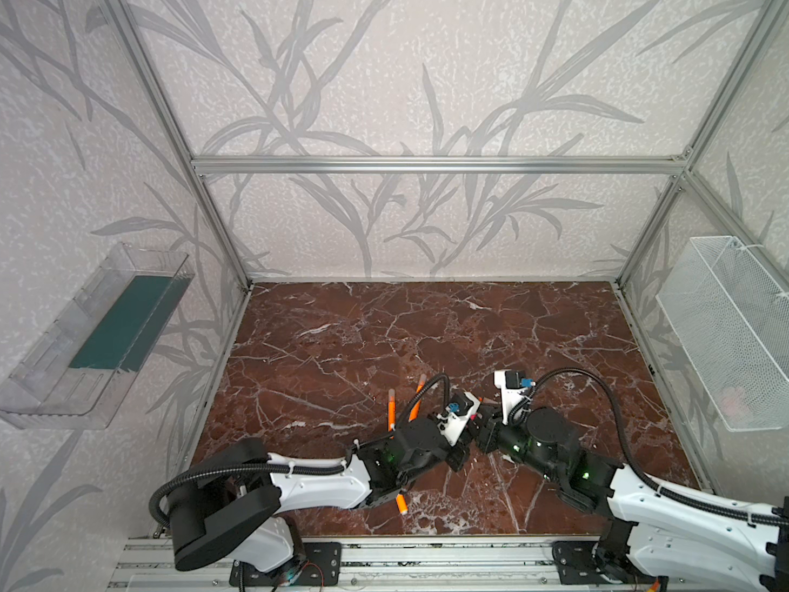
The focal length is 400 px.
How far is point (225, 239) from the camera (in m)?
1.116
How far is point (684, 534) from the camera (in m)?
0.515
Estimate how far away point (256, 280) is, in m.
1.258
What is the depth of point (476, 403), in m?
0.692
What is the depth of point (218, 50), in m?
0.797
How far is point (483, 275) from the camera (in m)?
1.283
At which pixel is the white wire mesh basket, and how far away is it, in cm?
(763, 369), 63.5 cm
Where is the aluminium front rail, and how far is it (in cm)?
(370, 567), 76.3 cm
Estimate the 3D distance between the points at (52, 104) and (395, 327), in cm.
80.6
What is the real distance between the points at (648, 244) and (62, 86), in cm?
133.8
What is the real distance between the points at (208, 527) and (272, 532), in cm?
18.7
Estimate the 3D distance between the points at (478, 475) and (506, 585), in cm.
20.1
